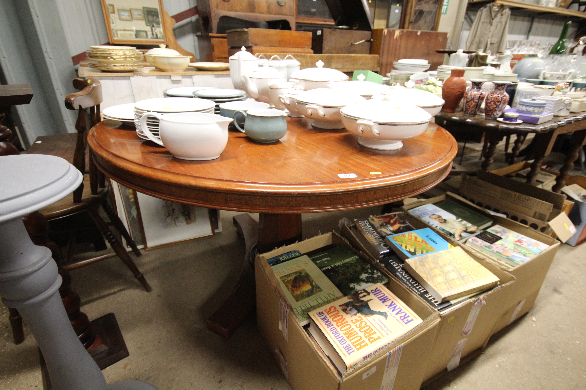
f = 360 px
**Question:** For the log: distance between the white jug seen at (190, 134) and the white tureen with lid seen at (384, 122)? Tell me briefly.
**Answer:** approx 45.7 cm

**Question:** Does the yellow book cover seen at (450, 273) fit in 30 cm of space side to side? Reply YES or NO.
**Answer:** YES

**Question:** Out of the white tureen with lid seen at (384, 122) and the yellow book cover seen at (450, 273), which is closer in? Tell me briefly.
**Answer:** The white tureen with lid sits closer.

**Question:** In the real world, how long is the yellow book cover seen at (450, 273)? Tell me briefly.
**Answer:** It's 29.1 cm long.

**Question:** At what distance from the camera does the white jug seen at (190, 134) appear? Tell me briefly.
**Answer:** 80.7 cm, roughly.

